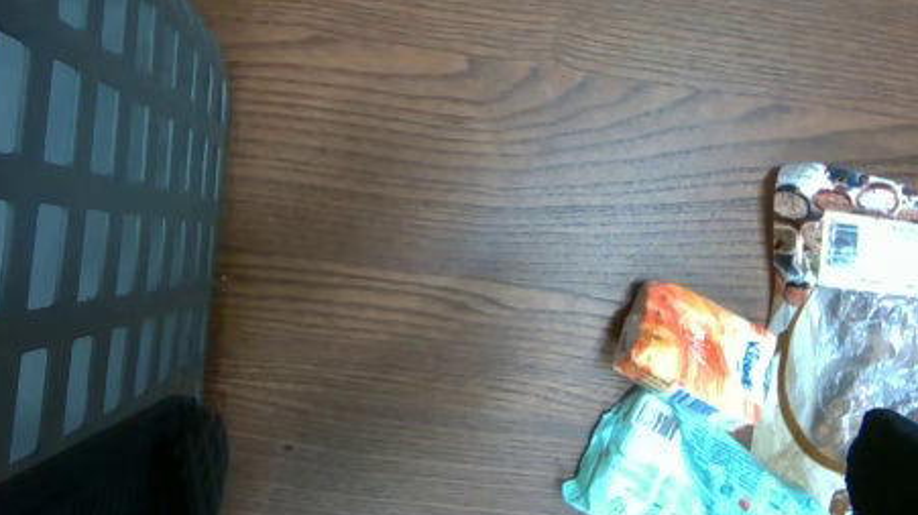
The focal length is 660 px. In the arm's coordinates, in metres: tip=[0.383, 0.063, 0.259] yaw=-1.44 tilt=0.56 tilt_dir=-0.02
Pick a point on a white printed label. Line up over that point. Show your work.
White printed label: pixel (870, 253)
Where the gripper would land: (481, 312)
Error right in the picture ≈ 0.200 m
Error up in the picture ≈ 0.033 m
Picture right, in the arm's axes = (cos(yaw), sin(yaw)) = (cos(-1.44), sin(-1.44)) = (0.130, -0.991)
Picture up, in the arm's axes = (-sin(yaw), cos(yaw)) = (0.991, 0.130)
Move = error right * picture right + error up * picture up = 0.200 * (0.130, -0.991) + 0.033 * (0.991, 0.130) = (0.059, -0.194) m
New position = tip + move = (0.383, 0.063) + (0.059, -0.194) = (0.442, -0.131) m
Distance to move = sqrt(0.059^2 + (-0.194)^2) = 0.203 m
Lined up before moving (within 0.02 m)? 0.203 >= 0.02, so no
